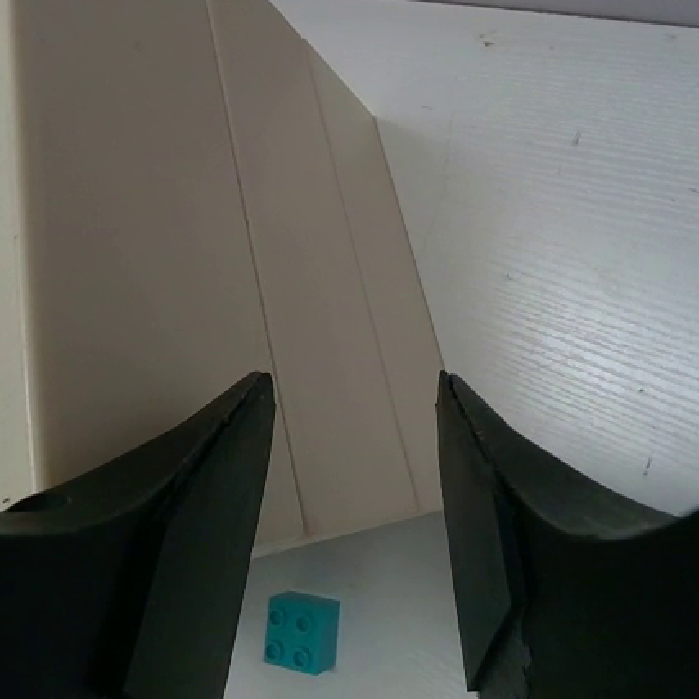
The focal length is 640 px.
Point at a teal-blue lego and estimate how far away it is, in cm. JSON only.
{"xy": [303, 621], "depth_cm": 31.8}
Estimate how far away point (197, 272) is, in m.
0.165
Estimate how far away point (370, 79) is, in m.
0.385
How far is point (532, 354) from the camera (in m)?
0.314
